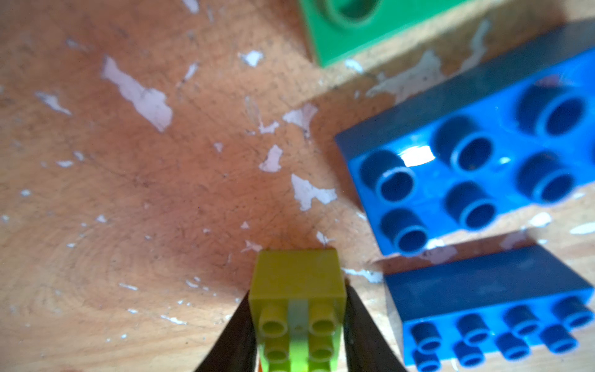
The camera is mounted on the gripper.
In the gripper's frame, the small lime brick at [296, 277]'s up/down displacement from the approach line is 2.6 centimeters up.
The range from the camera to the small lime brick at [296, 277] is 7.4 centimeters.
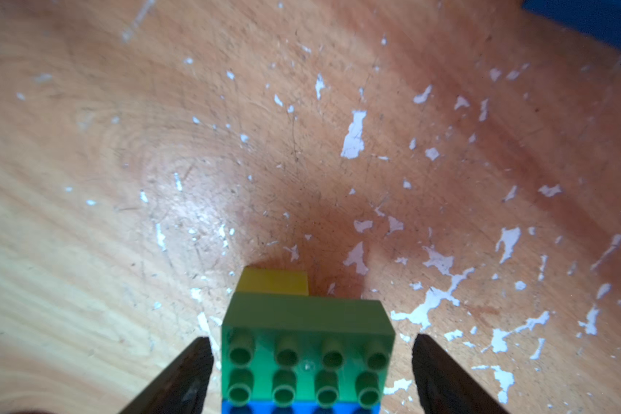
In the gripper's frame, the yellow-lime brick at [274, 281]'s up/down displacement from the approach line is 1.0 centimeters up.
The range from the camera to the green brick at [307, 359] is 8.9 centimeters.
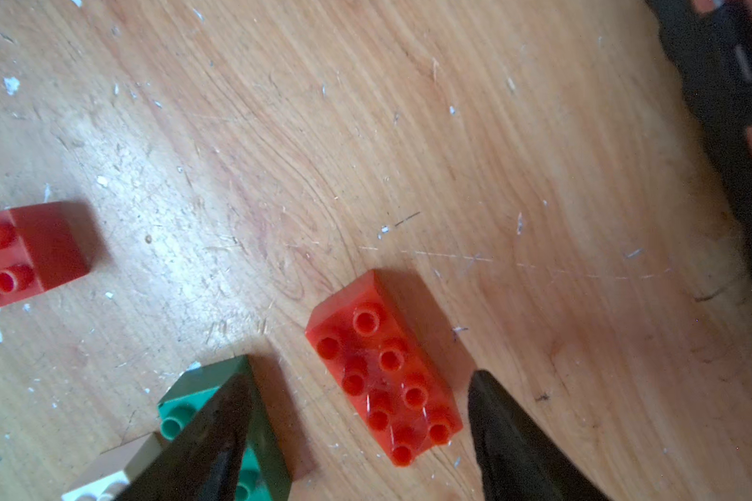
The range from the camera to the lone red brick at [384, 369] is 11.7 centimeters.
